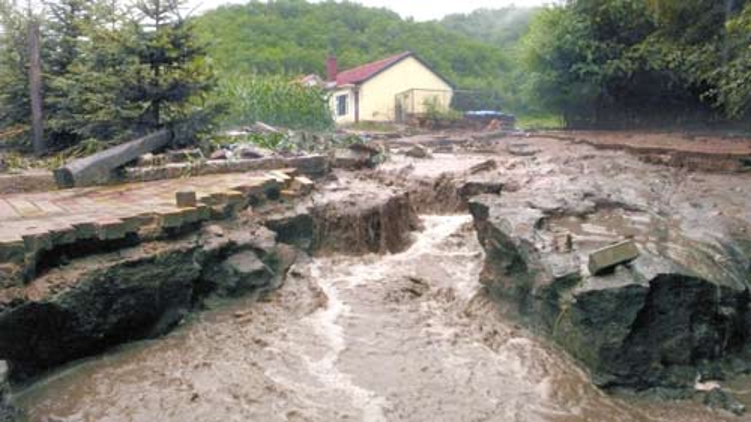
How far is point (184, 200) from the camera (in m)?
5.12
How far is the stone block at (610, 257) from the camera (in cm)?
431.1
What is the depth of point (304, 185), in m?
7.31
